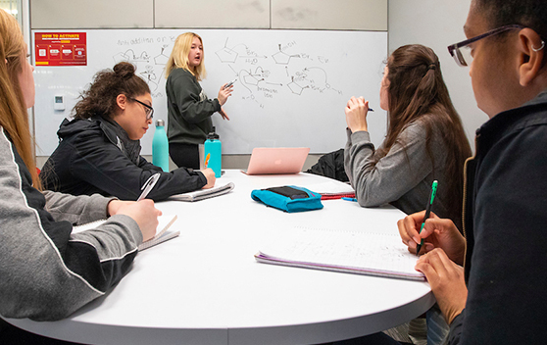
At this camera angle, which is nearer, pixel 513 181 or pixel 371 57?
pixel 513 181

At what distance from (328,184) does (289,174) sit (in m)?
0.39

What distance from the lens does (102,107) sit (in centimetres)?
150

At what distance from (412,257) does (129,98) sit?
1211 mm

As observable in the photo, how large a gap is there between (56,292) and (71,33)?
335cm

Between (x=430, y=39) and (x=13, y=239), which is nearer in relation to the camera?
(x=13, y=239)

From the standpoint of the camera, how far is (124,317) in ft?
1.91

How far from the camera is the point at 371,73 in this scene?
11.7 ft

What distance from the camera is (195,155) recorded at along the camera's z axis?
3018 mm

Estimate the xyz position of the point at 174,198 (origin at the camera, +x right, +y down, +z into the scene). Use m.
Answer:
(-0.34, 0.09, 1.37)

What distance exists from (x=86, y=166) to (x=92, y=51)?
2404 mm

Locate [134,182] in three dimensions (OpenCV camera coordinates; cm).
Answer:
(-45, 3, 131)

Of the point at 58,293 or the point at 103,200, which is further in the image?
the point at 103,200

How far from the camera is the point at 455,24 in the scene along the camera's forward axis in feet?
8.10

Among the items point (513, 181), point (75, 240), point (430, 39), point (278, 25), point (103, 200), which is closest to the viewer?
point (513, 181)

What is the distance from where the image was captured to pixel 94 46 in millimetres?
3305

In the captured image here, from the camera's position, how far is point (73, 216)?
3.42 ft

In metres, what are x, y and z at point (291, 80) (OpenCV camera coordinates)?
(0.16, -0.80, 3.49)

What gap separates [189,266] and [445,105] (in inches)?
41.7

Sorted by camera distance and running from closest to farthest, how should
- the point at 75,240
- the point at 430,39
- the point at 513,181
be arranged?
the point at 513,181 < the point at 75,240 < the point at 430,39

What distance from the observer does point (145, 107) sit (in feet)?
5.35

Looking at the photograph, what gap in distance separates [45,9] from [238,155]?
2.03m

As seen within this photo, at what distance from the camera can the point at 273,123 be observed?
3.55m
